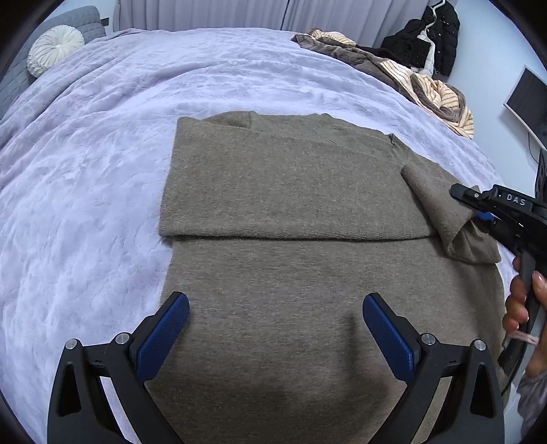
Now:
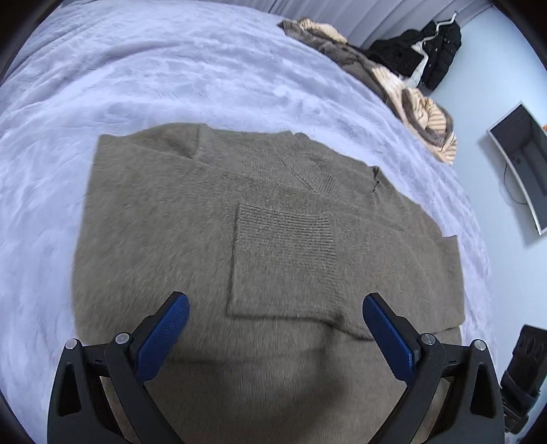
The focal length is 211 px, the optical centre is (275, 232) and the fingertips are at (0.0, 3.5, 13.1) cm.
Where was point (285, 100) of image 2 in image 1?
[309, 95]
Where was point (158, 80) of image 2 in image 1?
[210, 88]
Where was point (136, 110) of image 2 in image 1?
[199, 106]
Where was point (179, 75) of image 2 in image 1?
[225, 85]
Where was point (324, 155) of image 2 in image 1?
[345, 126]
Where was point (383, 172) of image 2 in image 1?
[398, 138]
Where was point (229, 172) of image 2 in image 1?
[275, 135]
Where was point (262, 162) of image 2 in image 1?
[298, 132]
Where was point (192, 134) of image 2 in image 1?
[246, 117]
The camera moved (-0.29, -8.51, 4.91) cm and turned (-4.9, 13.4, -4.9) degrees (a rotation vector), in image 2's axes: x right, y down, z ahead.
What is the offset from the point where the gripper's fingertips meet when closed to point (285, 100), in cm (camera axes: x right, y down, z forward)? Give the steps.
Same point in image 1: (309, 95)
Lens distortion: too large to triangulate
Depth by eye ≈ 24.8 cm
Right of the camera ≈ 1.4 cm
Down from the camera ≈ -18.1 cm
Offset = (right, down, depth) - fingertips = (1.4, -18.1, 24.8) - (0.0, 3.5, 13.1) = (1.4, -21.6, 11.7) cm
Would closing now pinch that exact spot? no
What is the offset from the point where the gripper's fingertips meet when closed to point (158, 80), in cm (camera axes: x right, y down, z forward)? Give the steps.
Same point in image 1: (210, 88)
Lens distortion: significant, but it mostly cancels in the depth
Corrected for the turn = (210, 88) rotated by (4.9, -13.4, 4.9) degrees = (160, 34)
Parallax in y = 34 - 80 = -46 px
Pixels from centre = 34 - 232 = -198 px
Depth = (focal length * move down - pixels from centre * move ahead) / parallax = (211 * (-8.51) - (-198) * 4.91) / (-46) = (-1795.61 - (-972.18)) / (-46) = -823.43 / (-46) = 17.9 cm
Right of the camera ≈ -14.3 cm
Down from the camera ≈ -18.7 cm
Offset = (right, down, depth) - fingertips = (-14.3, -18.7, 17.9) - (0.0, 3.5, 13.1) = (-14.3, -22.2, 4.8) cm
Would closing now pinch that exact spot? no
